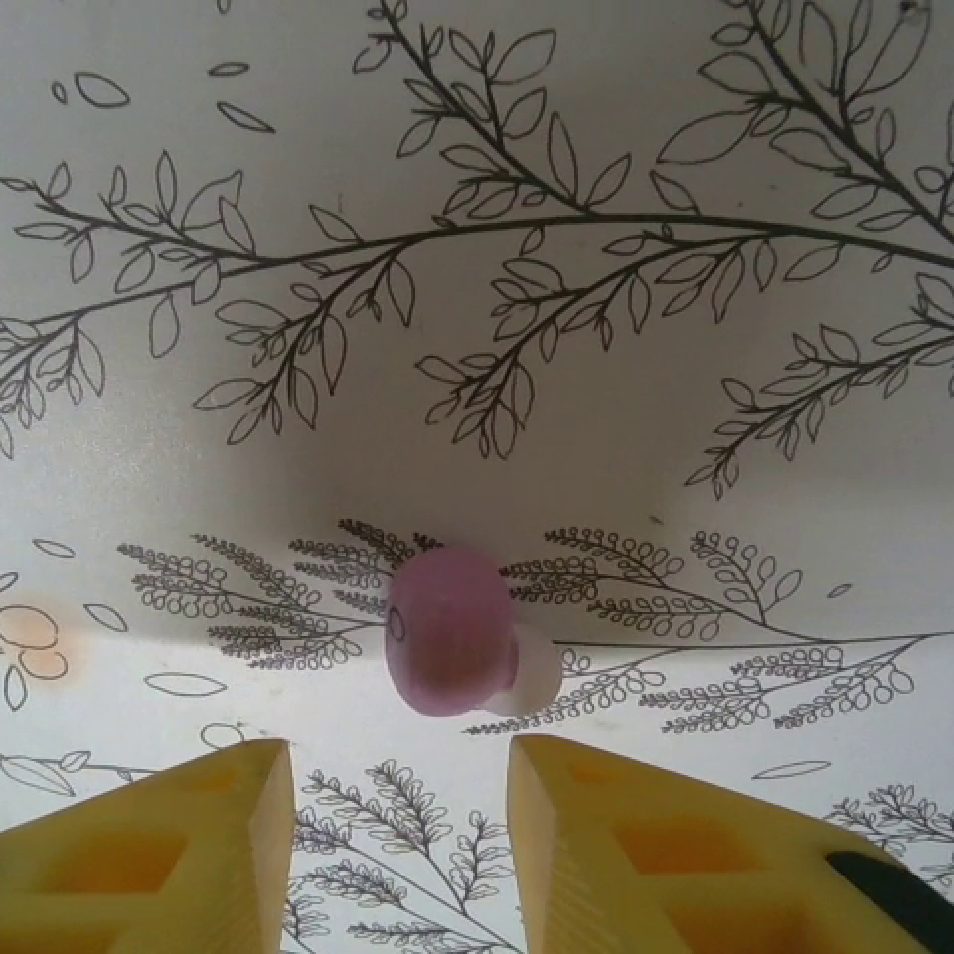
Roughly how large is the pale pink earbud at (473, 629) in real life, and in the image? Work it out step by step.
Physical size ≈ 2.0 cm
Edge pixels: (471, 548), (475, 705)
Size in pixels = √((475 − 471)² + (705 − 548)²) = 157 px
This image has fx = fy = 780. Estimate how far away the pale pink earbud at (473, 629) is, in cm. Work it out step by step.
Distance = focal length × physical size ÷ size in pixels = 780 × 2.0 ÷ 157 = 9.9 cm
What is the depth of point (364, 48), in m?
0.073
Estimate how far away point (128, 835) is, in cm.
7.1
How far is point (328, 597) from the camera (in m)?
0.103
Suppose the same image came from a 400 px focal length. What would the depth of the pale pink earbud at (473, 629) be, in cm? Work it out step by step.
Distance = focal length × physical size ÷ size in pixels = 400 × 2.0 ÷ 157 = 5.1 cm
